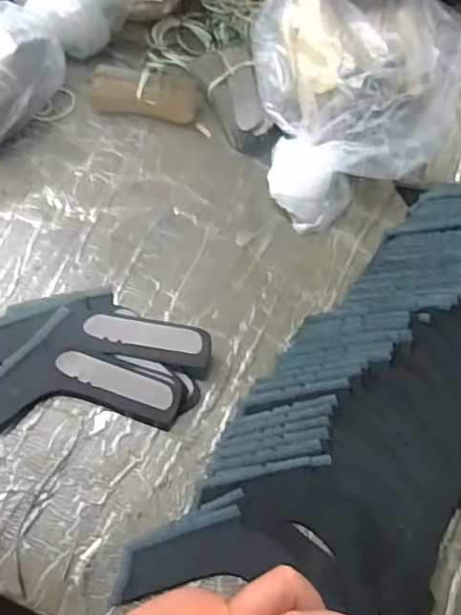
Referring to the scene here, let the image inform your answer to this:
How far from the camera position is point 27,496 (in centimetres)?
37.3

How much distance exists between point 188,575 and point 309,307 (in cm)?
21.2

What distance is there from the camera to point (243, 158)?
511 mm

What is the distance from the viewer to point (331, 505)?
1.228 feet

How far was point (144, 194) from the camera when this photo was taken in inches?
19.40

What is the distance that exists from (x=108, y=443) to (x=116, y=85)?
0.298 meters

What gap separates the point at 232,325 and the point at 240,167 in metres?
0.143

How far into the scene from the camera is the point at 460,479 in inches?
15.19

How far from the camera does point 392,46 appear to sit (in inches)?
18.76

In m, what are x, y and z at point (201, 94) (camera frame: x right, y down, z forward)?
(-0.025, -0.172, 0.517)

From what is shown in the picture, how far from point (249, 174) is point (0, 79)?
0.208 m

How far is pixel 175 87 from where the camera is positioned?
0.517 m

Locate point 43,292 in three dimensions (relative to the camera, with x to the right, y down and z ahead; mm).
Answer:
(-141, -8, 445)

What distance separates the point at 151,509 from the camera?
375mm

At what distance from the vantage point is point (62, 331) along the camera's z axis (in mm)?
420

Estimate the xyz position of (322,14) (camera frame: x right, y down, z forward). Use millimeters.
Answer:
(68, -217, 484)

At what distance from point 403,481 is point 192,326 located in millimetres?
180

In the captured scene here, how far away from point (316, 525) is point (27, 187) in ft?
1.122
